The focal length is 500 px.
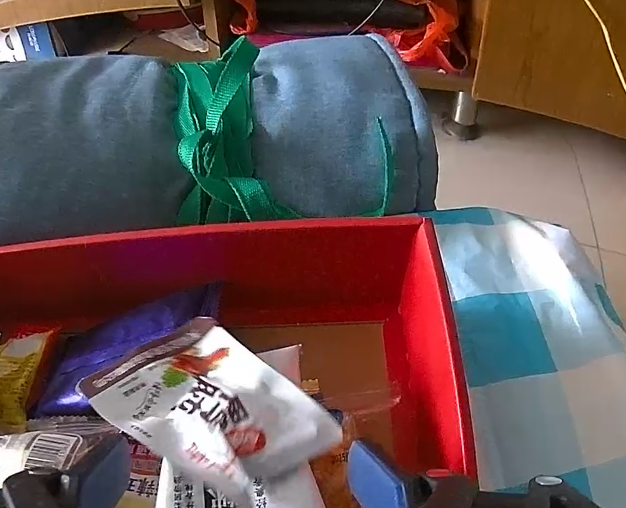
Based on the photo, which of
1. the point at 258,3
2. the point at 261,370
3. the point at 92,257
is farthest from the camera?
the point at 258,3

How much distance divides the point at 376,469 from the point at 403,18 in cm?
73.0

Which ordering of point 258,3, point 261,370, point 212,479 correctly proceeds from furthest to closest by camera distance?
point 258,3 > point 261,370 > point 212,479

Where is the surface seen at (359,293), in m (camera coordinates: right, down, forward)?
(0.025, 0.020, 0.266)

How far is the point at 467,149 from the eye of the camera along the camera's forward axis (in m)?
0.833

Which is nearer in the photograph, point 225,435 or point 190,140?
point 225,435

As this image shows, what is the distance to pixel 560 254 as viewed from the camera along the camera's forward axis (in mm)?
295

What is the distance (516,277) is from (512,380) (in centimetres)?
6.9

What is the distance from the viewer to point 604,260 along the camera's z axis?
687 mm

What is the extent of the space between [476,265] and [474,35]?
537 mm

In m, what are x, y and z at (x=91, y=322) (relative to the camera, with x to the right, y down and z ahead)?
(-0.128, 0.038, 0.271)

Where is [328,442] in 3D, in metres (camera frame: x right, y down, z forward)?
(0.007, 0.065, 0.167)

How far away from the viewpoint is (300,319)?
0.895 feet

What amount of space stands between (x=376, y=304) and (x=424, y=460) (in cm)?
9.3

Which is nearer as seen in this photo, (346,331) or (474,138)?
(346,331)

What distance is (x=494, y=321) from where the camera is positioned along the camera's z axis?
272 mm

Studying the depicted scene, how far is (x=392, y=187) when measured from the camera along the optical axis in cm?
30.6

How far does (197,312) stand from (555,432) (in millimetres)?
194

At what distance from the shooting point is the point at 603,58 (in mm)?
584

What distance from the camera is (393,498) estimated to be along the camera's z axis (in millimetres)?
101

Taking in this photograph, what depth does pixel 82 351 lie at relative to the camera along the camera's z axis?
0.236 metres

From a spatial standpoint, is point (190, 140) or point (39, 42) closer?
point (190, 140)

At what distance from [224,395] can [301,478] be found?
40 millimetres
